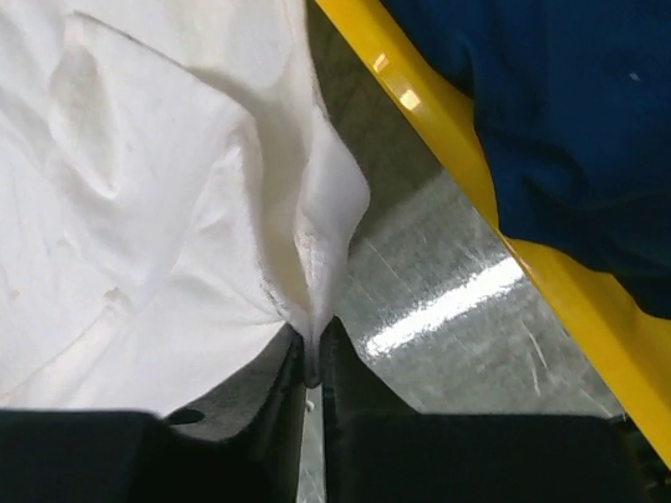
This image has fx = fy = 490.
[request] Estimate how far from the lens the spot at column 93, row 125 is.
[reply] Roughly 31.2 centimetres.
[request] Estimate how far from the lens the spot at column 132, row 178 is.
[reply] Roughly 30.9 centimetres.
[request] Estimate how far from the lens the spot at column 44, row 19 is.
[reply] Roughly 30.0 centimetres.
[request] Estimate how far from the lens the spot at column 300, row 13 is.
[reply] Roughly 21.9 centimetres.
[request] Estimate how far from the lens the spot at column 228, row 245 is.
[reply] Roughly 27.4 centimetres.
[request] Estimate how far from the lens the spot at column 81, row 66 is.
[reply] Roughly 30.0 centimetres.
